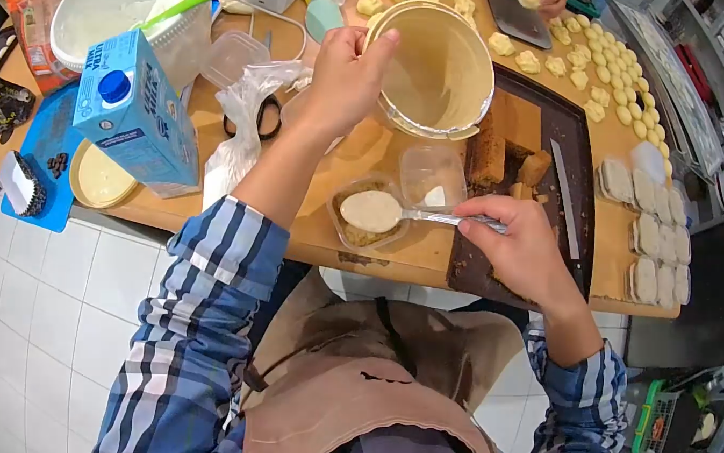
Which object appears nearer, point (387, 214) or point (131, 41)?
point (131, 41)

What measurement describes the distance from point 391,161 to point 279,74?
6.78 inches

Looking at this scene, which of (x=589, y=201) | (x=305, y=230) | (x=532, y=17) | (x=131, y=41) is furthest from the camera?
(x=532, y=17)

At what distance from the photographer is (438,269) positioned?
0.389 meters

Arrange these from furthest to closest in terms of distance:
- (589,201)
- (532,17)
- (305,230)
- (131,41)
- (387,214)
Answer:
(532,17) → (589,201) → (305,230) → (387,214) → (131,41)

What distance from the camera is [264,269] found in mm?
267

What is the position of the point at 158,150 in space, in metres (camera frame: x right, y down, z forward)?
(-0.181, -0.069, 0.250)

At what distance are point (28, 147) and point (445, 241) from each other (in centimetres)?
66.5

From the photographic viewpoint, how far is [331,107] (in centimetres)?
24.6

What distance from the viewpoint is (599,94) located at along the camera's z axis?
0.500 meters

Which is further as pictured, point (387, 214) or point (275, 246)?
point (387, 214)

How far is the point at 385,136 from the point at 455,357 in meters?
0.375

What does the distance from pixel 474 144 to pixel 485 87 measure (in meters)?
0.117

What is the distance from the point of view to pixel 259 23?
439mm

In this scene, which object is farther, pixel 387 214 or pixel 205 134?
pixel 205 134

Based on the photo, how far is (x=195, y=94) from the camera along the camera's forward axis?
392 mm

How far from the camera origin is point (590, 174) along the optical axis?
0.458 meters

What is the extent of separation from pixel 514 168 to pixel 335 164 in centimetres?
24.9

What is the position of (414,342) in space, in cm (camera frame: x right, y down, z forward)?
(9.2, 19.1, 52.6)

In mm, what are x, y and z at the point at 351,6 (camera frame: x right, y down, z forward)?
(-4, -388, 493)

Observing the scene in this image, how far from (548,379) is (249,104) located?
426 millimetres

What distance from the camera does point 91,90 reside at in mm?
179

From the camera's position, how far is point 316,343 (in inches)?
18.28
